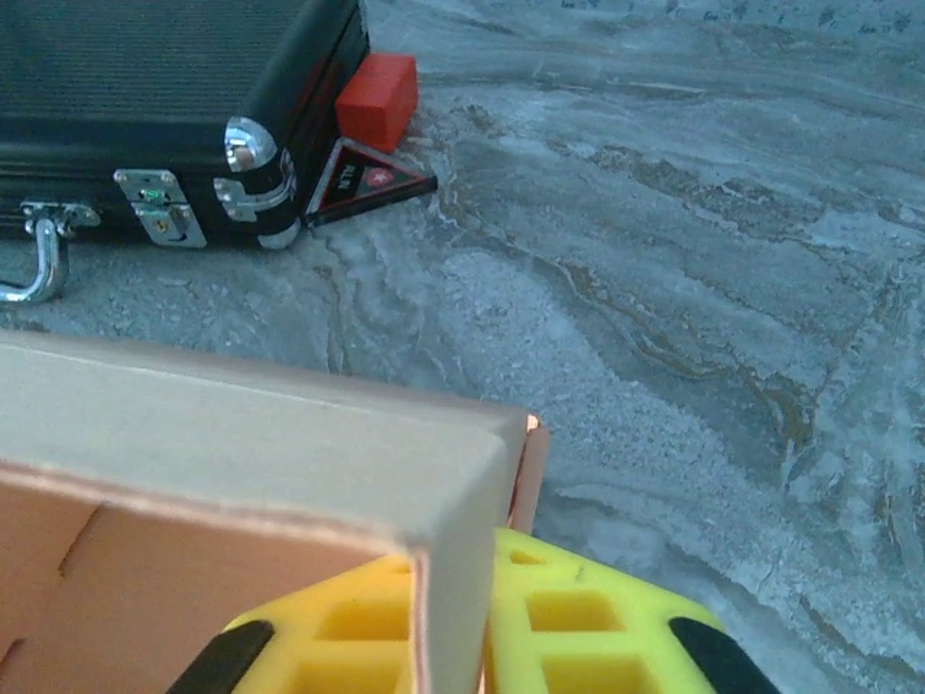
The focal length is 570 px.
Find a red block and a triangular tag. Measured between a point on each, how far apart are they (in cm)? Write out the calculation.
Red block: pixel (377, 101), depth ~ 30.5 cm
Triangular tag: pixel (364, 180), depth ~ 29.7 cm
Offset across the image ~ 4.5 cm
Depth offset = 30.5 - 29.7 = 0.8 cm
Straight-line distance = sqrt(offset across the image**2 + depth offset**2) = sqrt(4.5**2 + 0.8**2) = 4.6 cm
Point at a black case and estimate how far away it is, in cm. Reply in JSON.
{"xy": [165, 122], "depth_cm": 22.8}
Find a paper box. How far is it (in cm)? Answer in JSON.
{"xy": [184, 487], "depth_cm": 5.7}
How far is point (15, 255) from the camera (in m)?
0.28
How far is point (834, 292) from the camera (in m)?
0.25
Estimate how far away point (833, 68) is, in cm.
37.5
